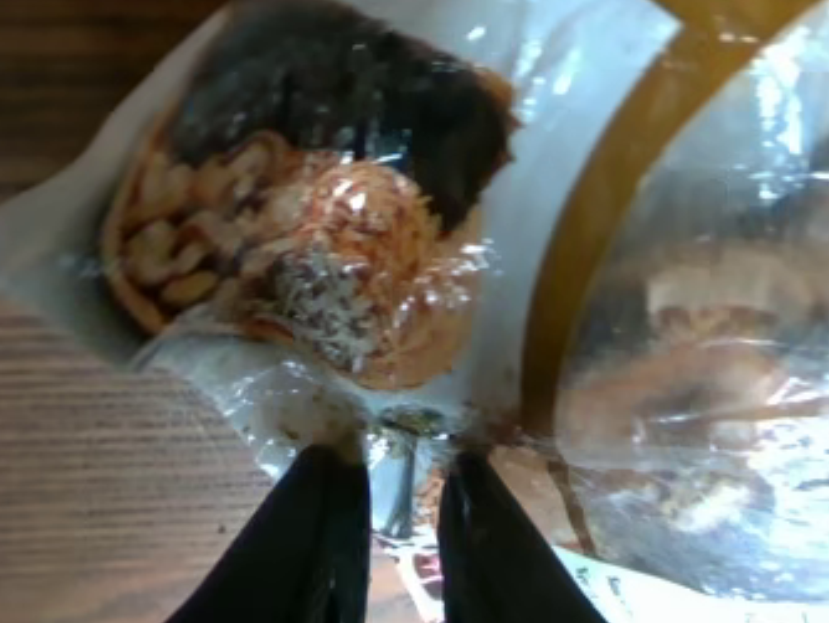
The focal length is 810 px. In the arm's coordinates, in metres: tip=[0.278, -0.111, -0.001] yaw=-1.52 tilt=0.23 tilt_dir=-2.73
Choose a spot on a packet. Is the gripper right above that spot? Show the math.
Packet: pixel (649, 174)
Where the gripper would land: (386, 488)
Error right in the picture ≈ 0.023 m
Error up in the picture ≈ 0.043 m
Picture right, in the arm's axes = (cos(yaw), sin(yaw)) = (cos(-1.52), sin(-1.52)) = (0.051, -0.999)
Picture up, in the arm's axes = (-sin(yaw), cos(yaw)) = (0.999, 0.051)
Move = error right × picture right + error up × picture up = 0.023 × (0.051, -0.999) + 0.043 × (0.999, 0.051) = (0.044, -0.021) m
Goal = tip + move = (0.278, -0.111) + (0.044, -0.021) = (0.322, -0.132) m
Distance to move = √(0.044² + (-0.021)²) = 0.049 m
Lined up (within 0.02 m)? 0.049 ≥ 0.02, so no
